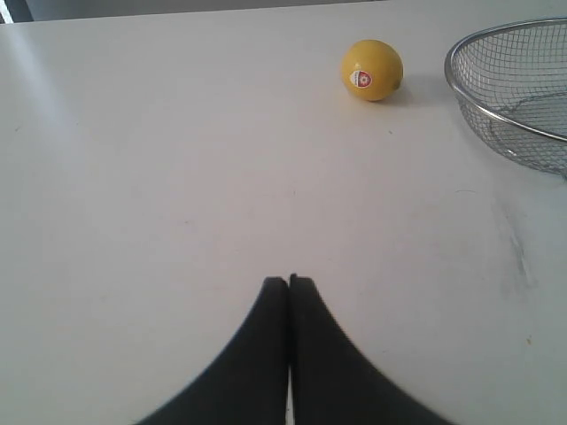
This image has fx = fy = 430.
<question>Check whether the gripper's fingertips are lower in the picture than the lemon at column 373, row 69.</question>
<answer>yes</answer>
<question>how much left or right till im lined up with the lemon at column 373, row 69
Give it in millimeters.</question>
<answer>right 84 mm</answer>
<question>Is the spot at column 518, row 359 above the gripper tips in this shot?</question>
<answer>no</answer>
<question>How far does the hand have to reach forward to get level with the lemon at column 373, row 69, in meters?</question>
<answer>0.327 m</answer>
